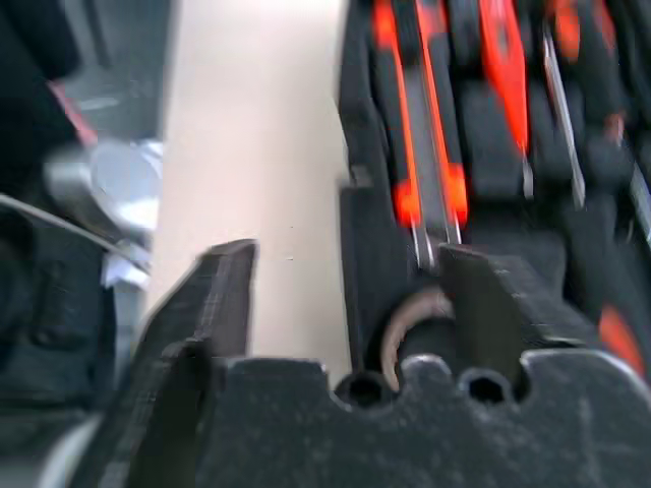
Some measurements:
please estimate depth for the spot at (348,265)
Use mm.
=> Estimated at 144 mm.
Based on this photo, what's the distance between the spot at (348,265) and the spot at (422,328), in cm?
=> It comes to 3.3 cm.
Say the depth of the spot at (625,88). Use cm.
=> The depth is 16.5 cm.
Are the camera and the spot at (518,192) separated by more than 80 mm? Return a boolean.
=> True
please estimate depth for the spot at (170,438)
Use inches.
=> Its depth is about 2.6 in.
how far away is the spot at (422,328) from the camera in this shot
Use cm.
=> That's 13.3 cm.
